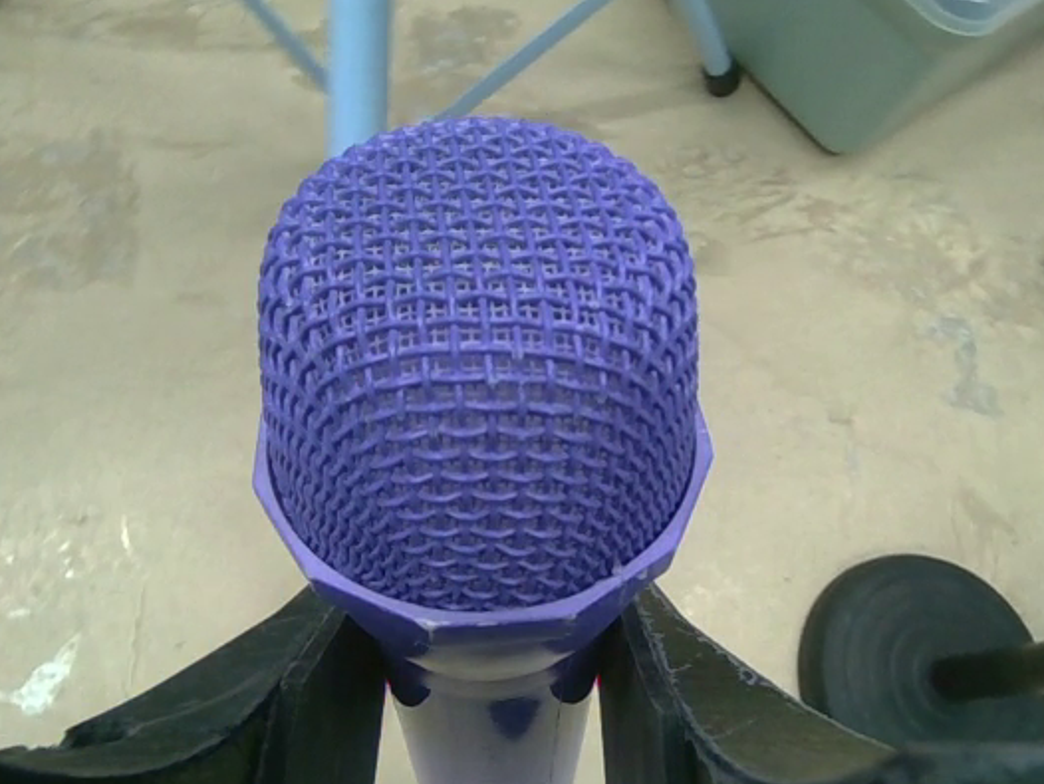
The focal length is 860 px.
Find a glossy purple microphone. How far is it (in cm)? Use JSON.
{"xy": [485, 445], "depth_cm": 7.7}
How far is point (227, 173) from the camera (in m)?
0.39
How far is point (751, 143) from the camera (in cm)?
45.9
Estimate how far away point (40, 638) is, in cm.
30.6
